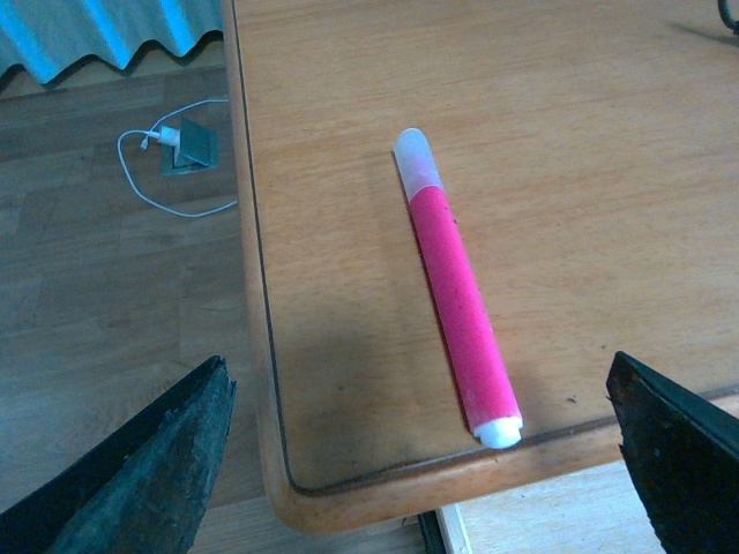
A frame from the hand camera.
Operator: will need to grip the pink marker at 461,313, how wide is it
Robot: 1.6 cm
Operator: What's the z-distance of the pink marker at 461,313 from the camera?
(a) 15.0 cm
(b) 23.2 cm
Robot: (a) 15.0 cm
